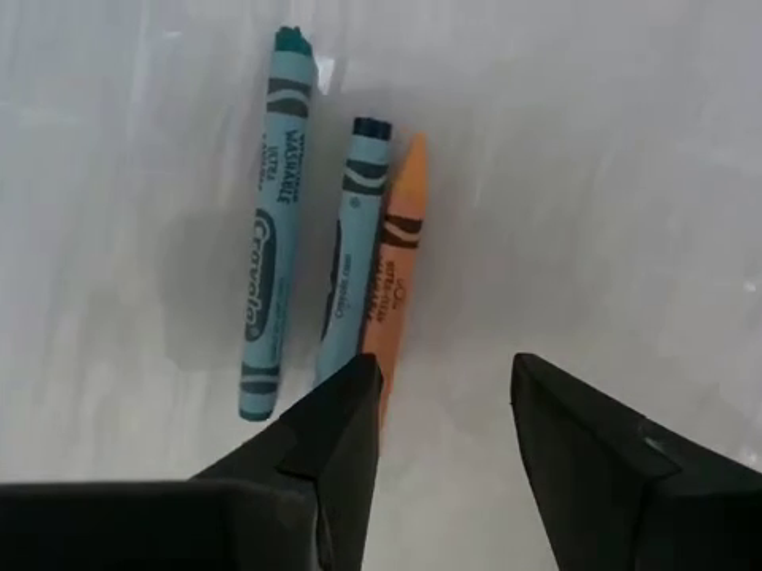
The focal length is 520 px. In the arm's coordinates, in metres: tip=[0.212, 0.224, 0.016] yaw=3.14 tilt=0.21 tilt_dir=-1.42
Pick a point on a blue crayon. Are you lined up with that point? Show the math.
Blue crayon: pixel (292, 68)
Going straight down, the gripper lands at: (441, 353)
Offset right in the picture ≈ -0.033 m
Offset up in the picture ≈ 0.066 m
Picture right, in the arm's axes = (cos(yaw), sin(yaw)) = (cos(3.14), sin(3.14)) = (-1.000, 0.002)
Picture up, in the arm's axes = (-sin(yaw), cos(yaw)) = (-0.002, -1.000)
Move = offset right × picture right + offset up × picture up = -0.033 × (-1.000, 0.002) + 0.066 × (-0.002, -1.000) = (0.033, -0.066) m
Goal = tip + move = (0.212, 0.224) + (0.033, -0.066) = (0.245, 0.158) m
Distance to move = √(0.033² + (-0.066)²) = 0.074 m
Lined up (within 0.02 m)? 0.074 ≥ 0.02, so no
